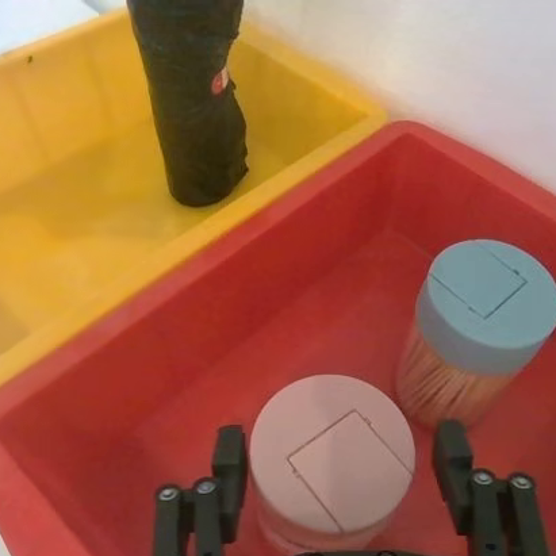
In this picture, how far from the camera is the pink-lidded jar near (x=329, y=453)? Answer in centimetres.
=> 16 centimetres
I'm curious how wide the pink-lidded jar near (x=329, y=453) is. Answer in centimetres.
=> 5 centimetres
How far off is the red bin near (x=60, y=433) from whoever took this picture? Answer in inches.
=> 8 inches
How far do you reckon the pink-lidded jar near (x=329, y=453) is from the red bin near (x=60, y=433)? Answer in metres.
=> 0.11 metres
